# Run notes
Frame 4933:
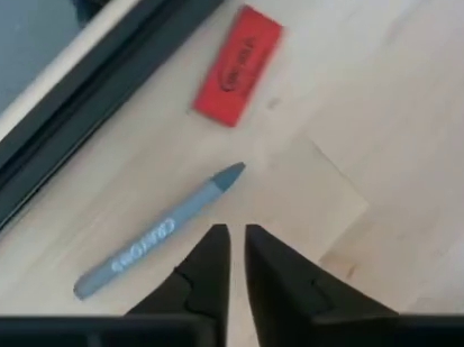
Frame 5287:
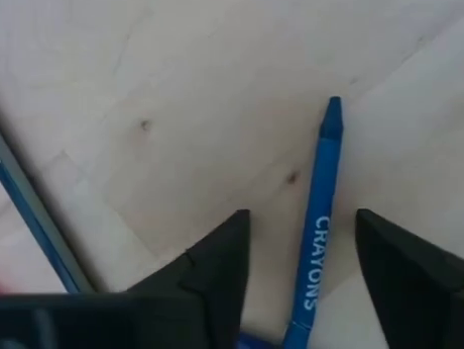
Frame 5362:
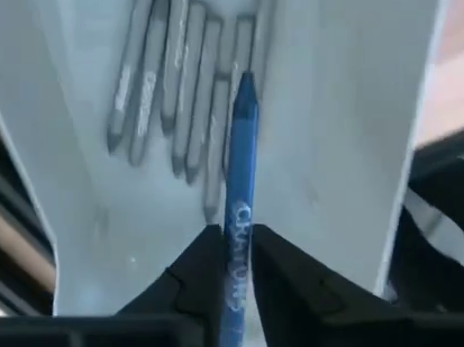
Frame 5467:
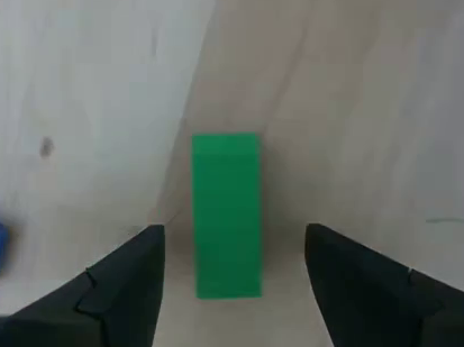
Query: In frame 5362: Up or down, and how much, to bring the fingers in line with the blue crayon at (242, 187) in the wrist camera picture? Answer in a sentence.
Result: Jog 0.8in up.
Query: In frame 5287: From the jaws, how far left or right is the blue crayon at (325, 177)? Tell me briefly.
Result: Estimate: 0.2in to the right.
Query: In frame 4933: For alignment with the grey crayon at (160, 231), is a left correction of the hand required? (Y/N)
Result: Y
